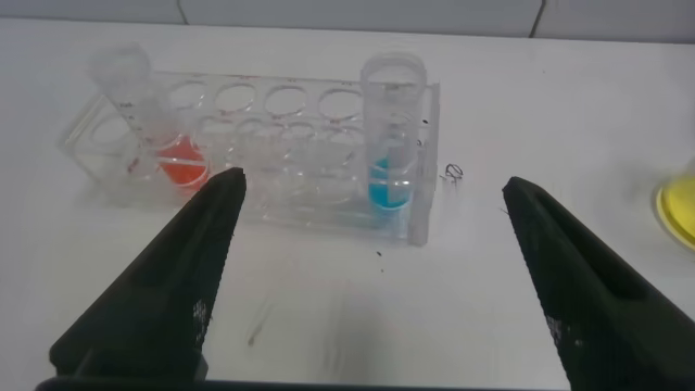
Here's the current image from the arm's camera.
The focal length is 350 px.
**Question:** Verify: pixel (29,143) has smaller depth from the camera than the blue tube at (389,136).
**Answer:** No.

**Question:** Verify: pixel (545,35) has smaller depth from the camera than pixel (316,303).
**Answer:** No.

**Question:** Verify: pixel (554,239) has smaller depth from the camera than pixel (451,306).
**Answer:** Yes.

**Question:** Verify: pixel (662,358) has smaller depth from the camera than pixel (201,177).
**Answer:** Yes.

